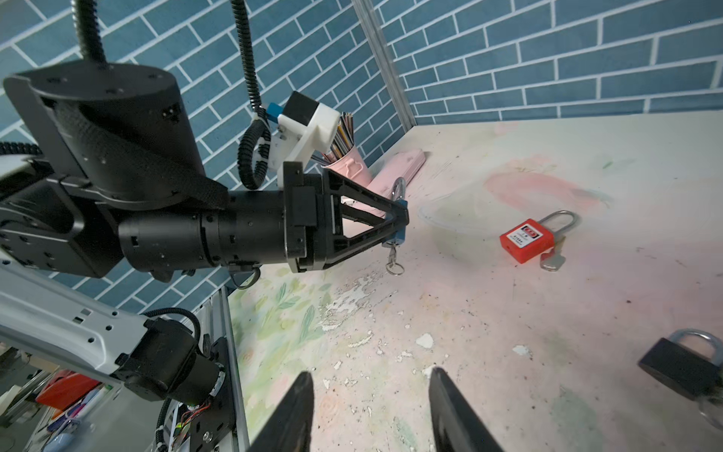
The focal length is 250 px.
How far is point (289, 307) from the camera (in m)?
0.49
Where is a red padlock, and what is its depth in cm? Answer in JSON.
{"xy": [528, 239], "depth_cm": 31.3}
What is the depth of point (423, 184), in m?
0.55
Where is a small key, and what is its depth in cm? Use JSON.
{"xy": [553, 259], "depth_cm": 30.1}
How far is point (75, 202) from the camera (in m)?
0.15
